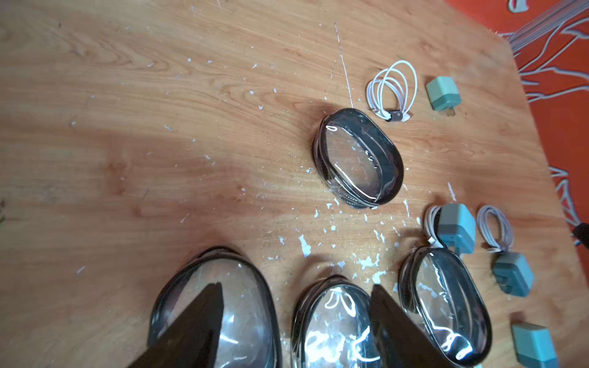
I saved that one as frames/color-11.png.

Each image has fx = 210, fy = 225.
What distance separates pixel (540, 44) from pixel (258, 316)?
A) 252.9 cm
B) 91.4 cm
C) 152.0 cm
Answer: B) 91.4 cm
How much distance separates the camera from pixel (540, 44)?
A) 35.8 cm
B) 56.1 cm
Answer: B) 56.1 cm
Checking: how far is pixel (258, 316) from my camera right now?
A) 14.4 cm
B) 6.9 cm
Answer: A) 14.4 cm
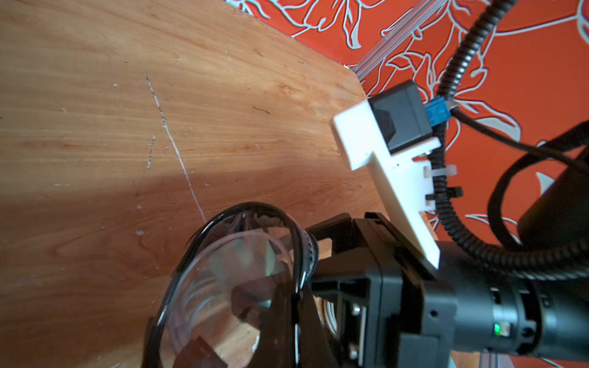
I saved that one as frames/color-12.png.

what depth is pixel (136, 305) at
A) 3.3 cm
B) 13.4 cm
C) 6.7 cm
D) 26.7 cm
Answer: B) 13.4 cm
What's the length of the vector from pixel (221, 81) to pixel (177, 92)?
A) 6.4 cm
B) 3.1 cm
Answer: A) 6.4 cm
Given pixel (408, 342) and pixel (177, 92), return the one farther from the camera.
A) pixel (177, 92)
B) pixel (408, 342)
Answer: A) pixel (177, 92)
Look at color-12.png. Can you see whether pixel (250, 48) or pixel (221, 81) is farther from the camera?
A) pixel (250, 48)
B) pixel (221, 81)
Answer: A) pixel (250, 48)
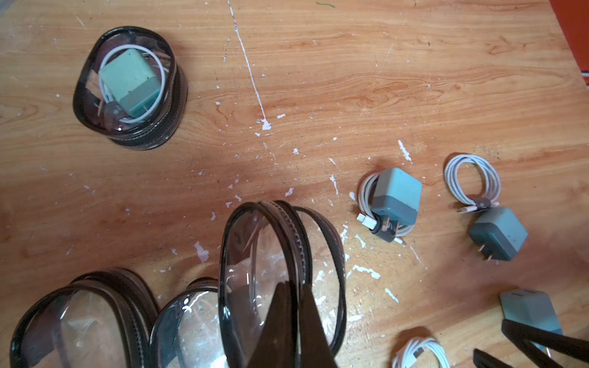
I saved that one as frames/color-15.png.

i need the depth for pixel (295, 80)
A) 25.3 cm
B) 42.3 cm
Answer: A) 25.3 cm
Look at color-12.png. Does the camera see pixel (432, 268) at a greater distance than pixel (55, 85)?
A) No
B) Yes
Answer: A) No
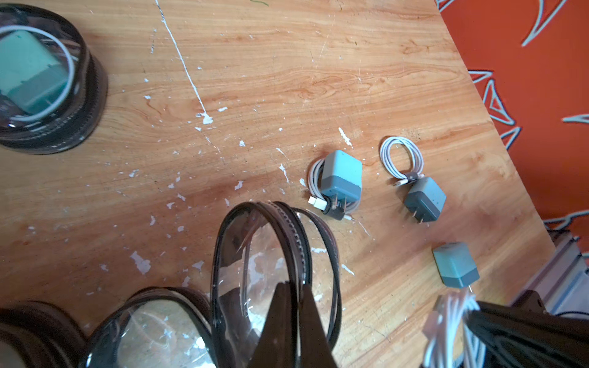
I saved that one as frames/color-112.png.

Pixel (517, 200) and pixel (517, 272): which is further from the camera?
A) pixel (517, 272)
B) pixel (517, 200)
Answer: B) pixel (517, 200)
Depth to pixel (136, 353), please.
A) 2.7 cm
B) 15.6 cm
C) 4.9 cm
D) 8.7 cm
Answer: B) 15.6 cm
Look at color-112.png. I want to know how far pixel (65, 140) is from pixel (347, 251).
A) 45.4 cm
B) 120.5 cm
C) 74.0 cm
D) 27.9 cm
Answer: D) 27.9 cm
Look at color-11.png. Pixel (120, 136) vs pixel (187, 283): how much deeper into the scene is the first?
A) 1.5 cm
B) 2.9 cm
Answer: B) 2.9 cm
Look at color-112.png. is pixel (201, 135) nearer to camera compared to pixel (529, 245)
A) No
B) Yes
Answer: B) Yes
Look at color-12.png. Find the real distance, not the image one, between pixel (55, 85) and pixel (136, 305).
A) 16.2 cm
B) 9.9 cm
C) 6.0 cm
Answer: A) 16.2 cm
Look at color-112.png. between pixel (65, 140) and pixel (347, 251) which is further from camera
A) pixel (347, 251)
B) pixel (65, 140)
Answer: A) pixel (347, 251)
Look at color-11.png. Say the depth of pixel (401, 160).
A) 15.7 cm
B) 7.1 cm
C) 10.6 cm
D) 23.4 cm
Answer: D) 23.4 cm
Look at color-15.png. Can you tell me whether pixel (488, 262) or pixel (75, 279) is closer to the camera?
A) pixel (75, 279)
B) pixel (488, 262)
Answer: A) pixel (75, 279)
